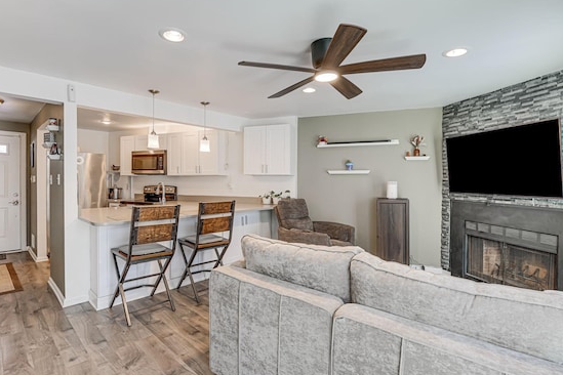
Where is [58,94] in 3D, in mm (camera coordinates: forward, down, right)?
(3034, -956, -2293)

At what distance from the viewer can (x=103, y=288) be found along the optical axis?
3.10 metres

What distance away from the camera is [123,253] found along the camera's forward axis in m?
2.89

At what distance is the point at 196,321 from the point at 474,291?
2.41 meters

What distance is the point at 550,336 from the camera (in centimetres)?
105

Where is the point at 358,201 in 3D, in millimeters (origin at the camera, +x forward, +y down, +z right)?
(4802, 216, 1197)

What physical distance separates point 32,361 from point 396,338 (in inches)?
99.9

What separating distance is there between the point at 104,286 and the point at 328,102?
348cm

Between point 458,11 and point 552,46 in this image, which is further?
point 552,46

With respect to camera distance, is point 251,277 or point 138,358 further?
point 138,358

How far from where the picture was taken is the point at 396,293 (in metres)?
1.34

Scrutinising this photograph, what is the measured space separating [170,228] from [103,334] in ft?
3.45

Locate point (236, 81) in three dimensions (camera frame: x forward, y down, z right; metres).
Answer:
(3.19, -1.12, -0.48)

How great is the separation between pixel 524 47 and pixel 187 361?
356 centimetres

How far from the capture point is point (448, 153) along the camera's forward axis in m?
4.10

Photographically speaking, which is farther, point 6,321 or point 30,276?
point 30,276

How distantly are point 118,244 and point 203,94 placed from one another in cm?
199

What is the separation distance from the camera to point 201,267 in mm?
3974

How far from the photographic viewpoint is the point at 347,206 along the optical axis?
192 inches

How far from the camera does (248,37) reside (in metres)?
2.21

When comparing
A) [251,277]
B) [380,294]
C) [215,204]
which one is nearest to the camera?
[380,294]

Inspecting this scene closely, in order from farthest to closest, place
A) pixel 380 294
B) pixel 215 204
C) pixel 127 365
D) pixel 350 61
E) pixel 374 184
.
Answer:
pixel 374 184 → pixel 215 204 → pixel 350 61 → pixel 127 365 → pixel 380 294

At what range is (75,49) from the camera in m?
2.36
